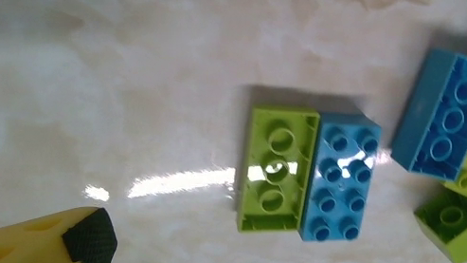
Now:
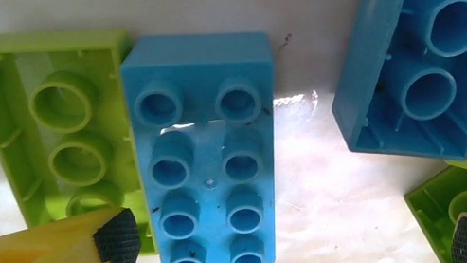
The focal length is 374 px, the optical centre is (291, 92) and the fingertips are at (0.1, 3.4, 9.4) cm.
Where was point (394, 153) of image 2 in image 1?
[423, 177]
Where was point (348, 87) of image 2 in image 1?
[402, 144]
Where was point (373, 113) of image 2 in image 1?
[415, 157]
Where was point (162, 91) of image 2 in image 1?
[344, 137]
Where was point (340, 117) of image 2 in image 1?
[399, 158]
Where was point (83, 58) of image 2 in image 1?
[299, 119]
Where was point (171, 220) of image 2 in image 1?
[326, 202]
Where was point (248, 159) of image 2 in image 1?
[368, 172]
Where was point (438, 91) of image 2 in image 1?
[445, 148]
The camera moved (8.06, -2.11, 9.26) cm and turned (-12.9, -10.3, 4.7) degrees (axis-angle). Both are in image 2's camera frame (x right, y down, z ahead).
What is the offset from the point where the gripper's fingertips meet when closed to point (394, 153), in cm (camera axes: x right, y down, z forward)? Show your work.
Match in image 1: (423, 177)
Lens distortion: small
With the camera's turn undone = (423, 177) rotated by (12.9, 10.3, -4.7) degrees = (504, 80)
Shift in x = 504 - 394 = 110 px
Pixels from centre = 504 - 291 = 213 px
Depth = (focal length * move right - pixels from centre * move ahead) / shift = (374 * 8.06 - 213 * 9.26) / 110 = (3014.44 - 1972.38) / 110 = 1042.06 / 110 = 9.5 cm
Right of the camera = (x - centre x) * depth / focal length = (394 - 291) * 9.5 / 374 = 2.6 cm
Down from the camera = (y - centre y) * depth / focal length = (153 - 92) * 9.5 / 374 = 1.5 cm
From the fingertips = (right, down, depth) - fingertips = (2.6, 1.5, 9.5) - (0.1, 3.4, 9.4) = (2.5, -1.9, 0.1) cm
If I closed now, would that point be between the fingertips? maybe
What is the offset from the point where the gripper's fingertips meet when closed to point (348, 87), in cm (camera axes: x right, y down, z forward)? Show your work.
Match in image 1: (402, 144)
Lens distortion: small
With the camera's turn undone = (402, 144) rotated by (12.9, 10.3, -4.7) degrees = (481, 47)
Shift in x = 481 - 348 = 133 px
Pixels from centre = 481 - 291 = 190 px
Depth = (focal length * move right - pixels from centre * move ahead) / shift = (374 * 8.06 - 190 * 9.26) / 133 = (3014.44 - 1759.4) / 133 = 1255.04 / 133 = 9.4 cm
Right of the camera = (x - centre x) * depth / focal length = (348 - 291) * 9.4 / 374 = 1.4 cm
Down from the camera = (y - centre y) * depth / focal length = (87 - 92) * 9.4 / 374 = -0.1 cm
From the fingertips = (right, down, depth) - fingertips = (1.4, -0.1, 9.4) - (0.1, 3.4, 9.4) = (1.3, -3.5, 0.0) cm
If I closed now, would that point be between the fingertips? no
